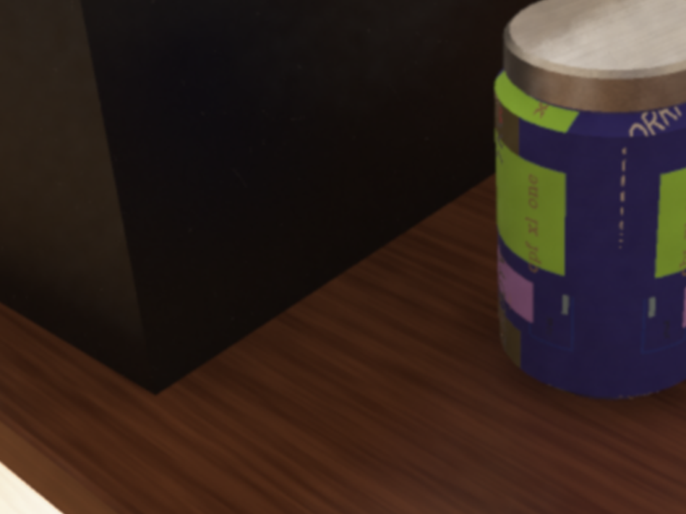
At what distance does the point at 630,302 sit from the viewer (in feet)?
1.384

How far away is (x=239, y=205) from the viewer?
473 mm

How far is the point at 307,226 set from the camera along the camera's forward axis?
0.506 metres

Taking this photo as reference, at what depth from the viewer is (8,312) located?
528mm

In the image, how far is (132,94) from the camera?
41.8 cm

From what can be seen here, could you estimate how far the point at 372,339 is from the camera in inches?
19.38

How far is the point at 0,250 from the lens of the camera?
511mm

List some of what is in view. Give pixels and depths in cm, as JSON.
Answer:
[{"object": "jar", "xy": [610, 188], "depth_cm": 40.0}]
